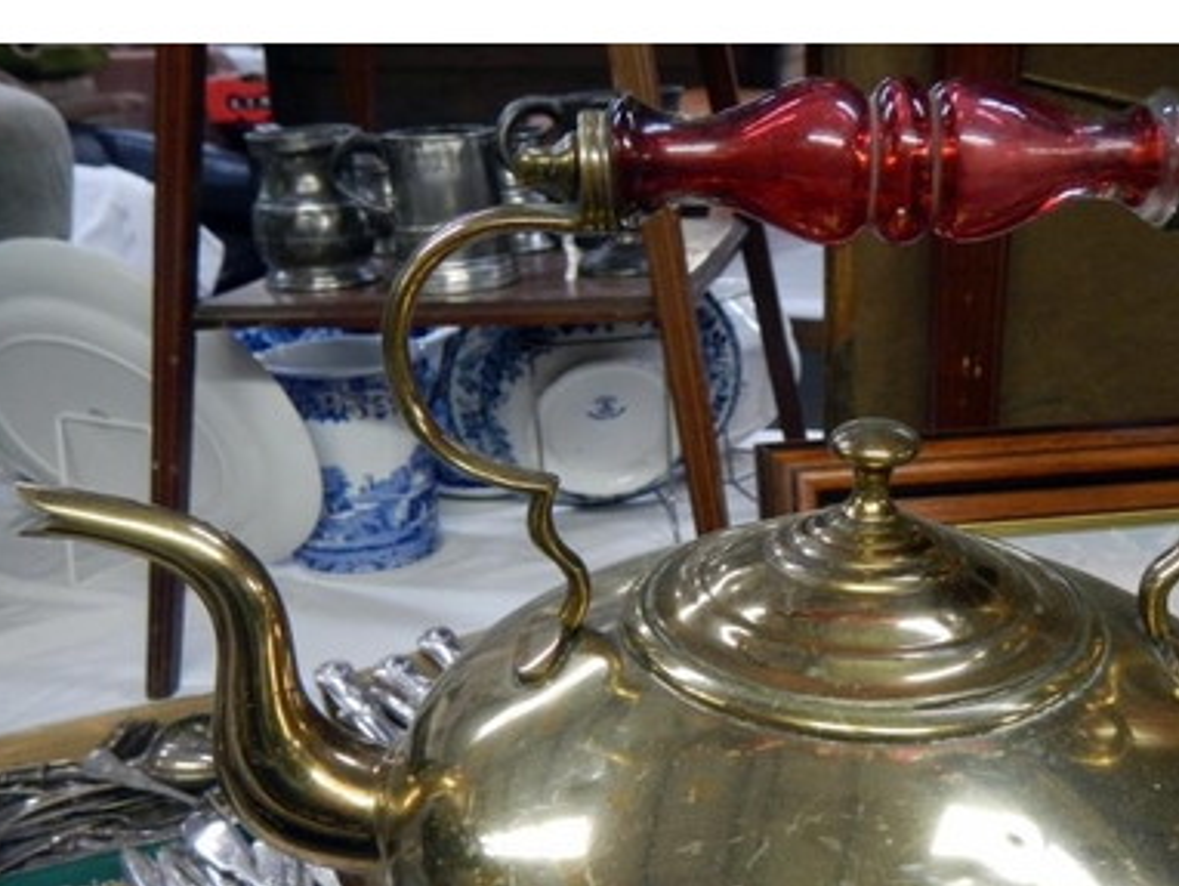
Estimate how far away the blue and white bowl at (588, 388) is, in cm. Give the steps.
Opposite edges: (435, 415), (741, 370)
True size ≈ 31.8 cm
Apparent size = √((741 − 435)² + (415 − 370)²) = 309 px
Focal length ≈ 1360 px
Distance from the camera = focal length × true size ÷ apparent size = 1360 × 31.8 ÷ 309 = 140.0 cm
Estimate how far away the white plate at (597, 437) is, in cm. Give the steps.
Opposite edges: (604, 359), (604, 500)
True size ≈ 15.1 cm
Apparent size = 500 − 359 = 141 px
Distance from the camera = focal length × true size ÷ apparent size = 1360 × 15.1 ÷ 141 = 145.6 cm
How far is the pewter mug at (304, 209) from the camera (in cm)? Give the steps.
Opposite edges: (312, 125), (312, 292)
True size ≈ 14.3 cm
Apparent size = 292 − 125 = 167 px
Distance from the camera = focal length × true size ÷ apparent size = 1360 × 14.3 ÷ 167 = 116.5 cm
